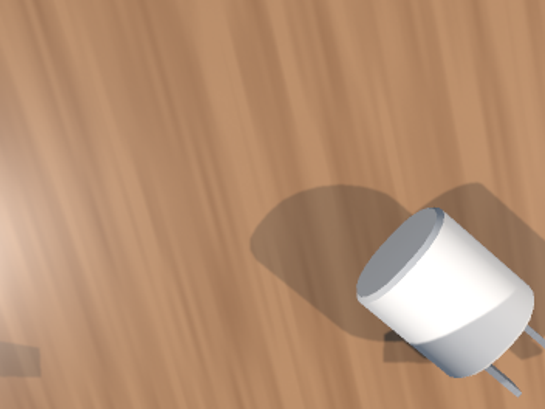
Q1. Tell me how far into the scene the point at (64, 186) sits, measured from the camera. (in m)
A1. 0.150

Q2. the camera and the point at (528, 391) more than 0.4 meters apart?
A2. No

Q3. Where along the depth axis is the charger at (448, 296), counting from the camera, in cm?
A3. 12.7

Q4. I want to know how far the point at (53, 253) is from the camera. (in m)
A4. 0.153

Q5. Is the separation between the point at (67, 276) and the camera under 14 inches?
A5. Yes

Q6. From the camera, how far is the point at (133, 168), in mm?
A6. 149

